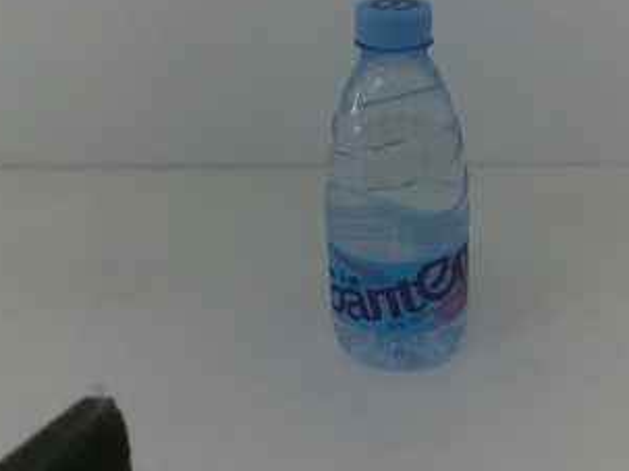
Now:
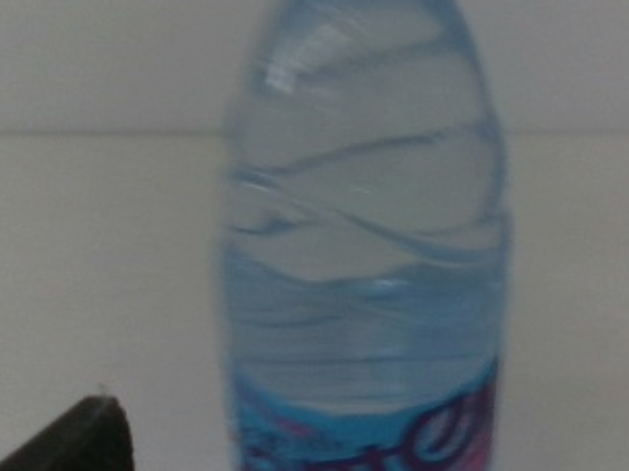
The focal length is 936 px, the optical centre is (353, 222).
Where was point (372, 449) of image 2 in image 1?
[403, 282]
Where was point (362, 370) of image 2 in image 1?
[397, 241]
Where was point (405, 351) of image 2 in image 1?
[417, 232]
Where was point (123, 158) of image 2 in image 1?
[237, 185]
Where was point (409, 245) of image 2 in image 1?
[418, 179]
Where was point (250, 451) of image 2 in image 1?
[344, 291]
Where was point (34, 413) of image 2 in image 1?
[210, 308]
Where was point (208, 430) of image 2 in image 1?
[310, 314]
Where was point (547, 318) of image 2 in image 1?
[507, 263]
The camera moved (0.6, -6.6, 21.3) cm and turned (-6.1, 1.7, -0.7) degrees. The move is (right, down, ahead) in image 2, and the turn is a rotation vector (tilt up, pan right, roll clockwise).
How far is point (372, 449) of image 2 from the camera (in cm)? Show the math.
In image 1: (403, 282)
Lens distortion: small
With the camera's turn undone = (403, 282) rotated by (6.1, -1.7, 0.7) degrees = (375, 183)
Disparity in y = 183 - 449 = -266 px
Pixels from centre = 183 - 222 = -39 px
Depth = (focal length * move down - pixels from centre * move ahead) / disparity = (936 * (-6.6) - (-39) * 21.3) / (-266) = (-6177.6 - (-830.7)) / (-266) = -5346.9 / (-266) = 20.1 cm
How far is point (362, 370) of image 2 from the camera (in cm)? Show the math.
In image 1: (397, 241)
Lens distortion: small
With the camera's turn undone = (397, 241) rotated by (6.1, -1.7, 0.7) degrees = (370, 142)
Disparity in y = 142 - 370 = -228 px
Pixels from centre = 142 - 222 = -80 px
Depth = (focal length * move down - pixels from centre * move ahead) / disparity = (936 * (-6.6) - (-80) * 21.3) / (-228) = (-6177.6 - (-1704)) / (-228) = -4473.6 / (-228) = 19.6 cm
